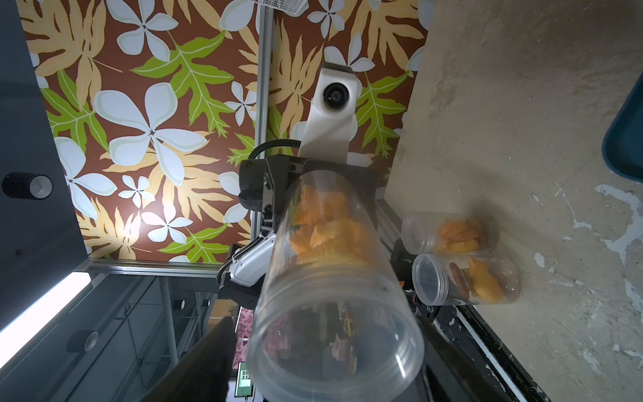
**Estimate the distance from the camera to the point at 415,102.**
0.597 metres

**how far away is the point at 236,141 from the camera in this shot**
0.655 metres

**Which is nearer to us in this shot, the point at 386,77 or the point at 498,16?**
the point at 498,16

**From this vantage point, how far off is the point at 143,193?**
0.678 metres

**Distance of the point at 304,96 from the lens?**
0.637 metres

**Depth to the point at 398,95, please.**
0.671 metres

